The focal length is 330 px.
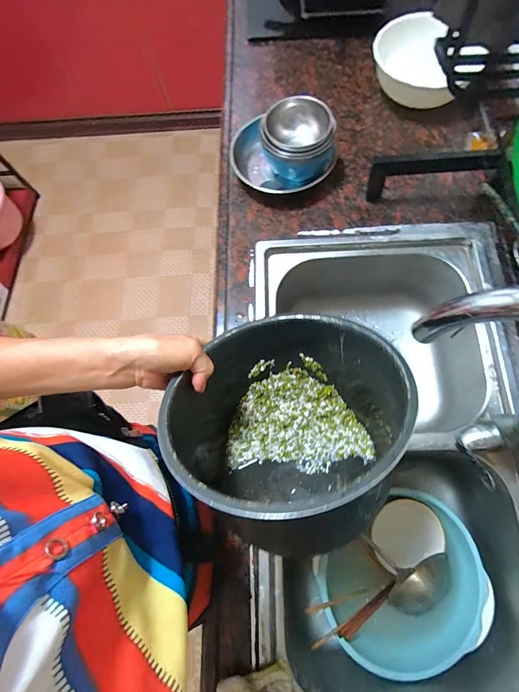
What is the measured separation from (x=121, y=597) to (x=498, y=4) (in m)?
0.718

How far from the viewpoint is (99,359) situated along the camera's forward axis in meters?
0.326

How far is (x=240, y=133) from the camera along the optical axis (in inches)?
27.69

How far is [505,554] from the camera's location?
0.503 metres

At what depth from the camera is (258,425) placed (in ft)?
1.434

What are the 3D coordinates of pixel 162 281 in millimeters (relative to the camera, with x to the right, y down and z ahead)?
(-444, -294, 1621)

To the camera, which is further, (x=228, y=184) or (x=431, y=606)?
(x=228, y=184)

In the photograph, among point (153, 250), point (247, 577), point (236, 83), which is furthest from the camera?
point (153, 250)

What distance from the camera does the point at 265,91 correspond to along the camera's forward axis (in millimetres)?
792

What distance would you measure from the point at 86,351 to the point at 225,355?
0.673 feet

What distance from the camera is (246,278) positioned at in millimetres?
629

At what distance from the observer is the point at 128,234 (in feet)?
5.856

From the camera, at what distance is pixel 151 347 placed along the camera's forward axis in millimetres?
327

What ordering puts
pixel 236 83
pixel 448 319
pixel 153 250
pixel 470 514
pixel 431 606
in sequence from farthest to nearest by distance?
pixel 153 250
pixel 236 83
pixel 470 514
pixel 431 606
pixel 448 319

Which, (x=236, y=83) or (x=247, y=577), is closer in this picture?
(x=247, y=577)

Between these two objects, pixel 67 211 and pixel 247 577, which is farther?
pixel 67 211

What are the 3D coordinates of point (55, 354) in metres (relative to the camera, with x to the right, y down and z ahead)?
(-0.188, 0.011, 0.325)

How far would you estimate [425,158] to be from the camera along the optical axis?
56.8cm

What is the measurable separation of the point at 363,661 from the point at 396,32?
1.172 meters

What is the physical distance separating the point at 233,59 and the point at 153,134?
1.281 meters

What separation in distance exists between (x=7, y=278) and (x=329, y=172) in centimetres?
165.7

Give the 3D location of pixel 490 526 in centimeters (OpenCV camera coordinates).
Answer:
(42.9, 33.6, 54.3)

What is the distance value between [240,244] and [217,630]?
62.9 centimetres
